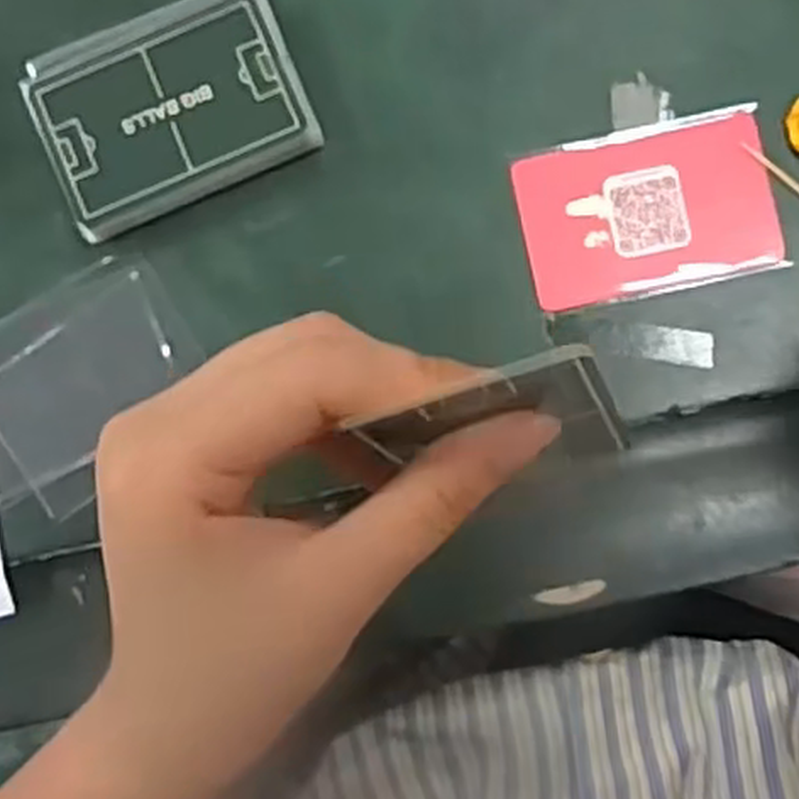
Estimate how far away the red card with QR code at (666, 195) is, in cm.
35.7
